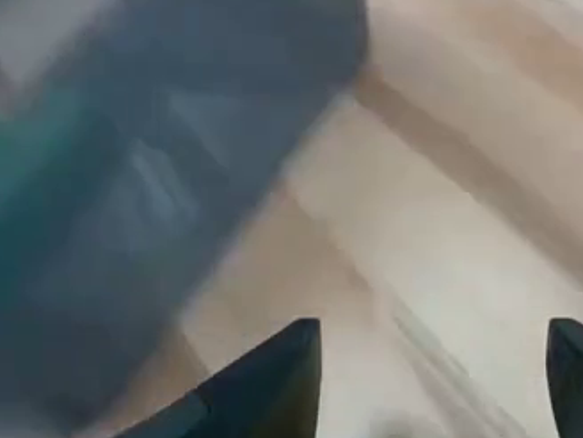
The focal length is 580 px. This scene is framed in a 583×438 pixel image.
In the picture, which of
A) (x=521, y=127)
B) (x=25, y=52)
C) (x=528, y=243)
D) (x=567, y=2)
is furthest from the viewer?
(x=25, y=52)

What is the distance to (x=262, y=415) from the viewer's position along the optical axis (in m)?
0.069

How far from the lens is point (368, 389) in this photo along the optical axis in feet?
0.494

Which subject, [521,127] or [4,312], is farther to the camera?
[4,312]

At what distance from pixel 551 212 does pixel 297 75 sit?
11.1cm

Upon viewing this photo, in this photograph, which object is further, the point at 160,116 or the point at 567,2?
the point at 160,116

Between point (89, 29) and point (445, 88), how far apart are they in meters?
0.166

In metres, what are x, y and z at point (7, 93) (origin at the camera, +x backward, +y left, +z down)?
(-0.270, 0.118, -0.053)

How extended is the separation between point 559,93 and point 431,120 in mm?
43

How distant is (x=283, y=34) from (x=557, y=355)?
0.183 metres

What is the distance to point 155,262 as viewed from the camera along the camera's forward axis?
19.6 cm

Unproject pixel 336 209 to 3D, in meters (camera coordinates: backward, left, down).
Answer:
(-0.186, -0.015, -0.003)

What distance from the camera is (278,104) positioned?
0.220 metres

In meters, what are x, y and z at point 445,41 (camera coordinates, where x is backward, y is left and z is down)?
(-0.211, -0.058, -0.066)

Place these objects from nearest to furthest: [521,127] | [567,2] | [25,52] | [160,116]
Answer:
1. [521,127]
2. [567,2]
3. [160,116]
4. [25,52]

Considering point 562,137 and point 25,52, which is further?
point 25,52

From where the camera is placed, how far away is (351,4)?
23.9 cm

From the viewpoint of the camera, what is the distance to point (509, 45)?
0.200m

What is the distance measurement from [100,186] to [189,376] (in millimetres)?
87

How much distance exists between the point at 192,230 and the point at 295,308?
1.93 inches

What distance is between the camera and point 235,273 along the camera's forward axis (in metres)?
0.185

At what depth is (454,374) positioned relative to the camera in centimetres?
14.5

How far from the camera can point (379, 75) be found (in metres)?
0.212
